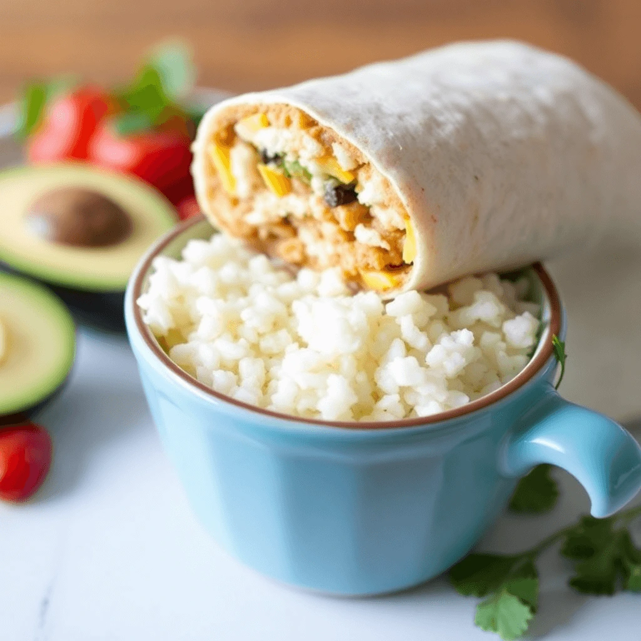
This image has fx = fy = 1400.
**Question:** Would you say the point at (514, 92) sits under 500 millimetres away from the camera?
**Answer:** yes

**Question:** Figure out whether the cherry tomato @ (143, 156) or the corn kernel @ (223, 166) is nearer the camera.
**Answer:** the corn kernel

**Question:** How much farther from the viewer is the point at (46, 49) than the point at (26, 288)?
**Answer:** 199 millimetres

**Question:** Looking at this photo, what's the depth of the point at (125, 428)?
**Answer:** 340 millimetres

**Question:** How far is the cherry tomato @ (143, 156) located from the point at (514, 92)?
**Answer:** 150 millimetres

